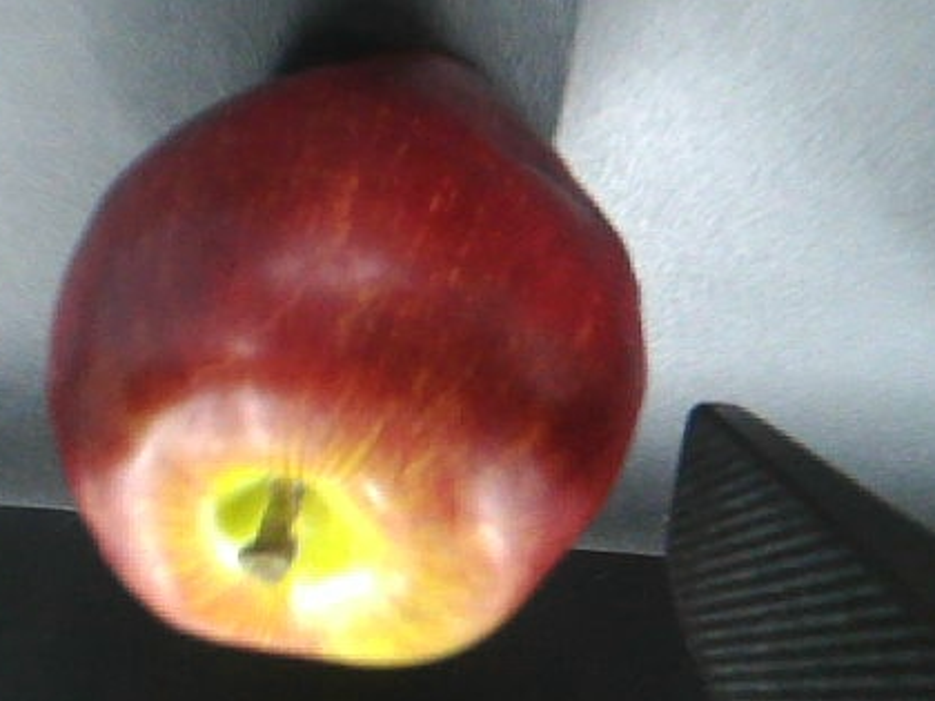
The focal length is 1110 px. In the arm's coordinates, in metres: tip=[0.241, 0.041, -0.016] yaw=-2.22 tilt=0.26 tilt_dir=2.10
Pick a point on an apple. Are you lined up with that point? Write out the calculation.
Apple: pixel (350, 348)
Spot straight below the gripper: (323, 495)
Gap right in the picture ≈ 0.002 m
Gap up in the picture ≈ 0.017 m
Picture right, in the arm's axes = (cos(yaw), sin(yaw)) = (cos(-2.22), sin(-2.22)) = (-0.605, -0.797)
Picture up, in the arm's axes = (-sin(yaw), cos(yaw)) = (0.797, -0.605)
Move = gap right * picture right + gap up * picture up = 0.002 * (-0.605, -0.797) + 0.017 * (0.797, -0.605) = (0.012, -0.012) m
New position = tip + move = (0.241, 0.041) + (0.012, -0.012) = (0.253, 0.029) m
Distance to move = sqrt(0.012^2 + (-0.012)^2) = 0.017 m
Lined up (within 0.02 m)? 0.017 < 0.02, so yes
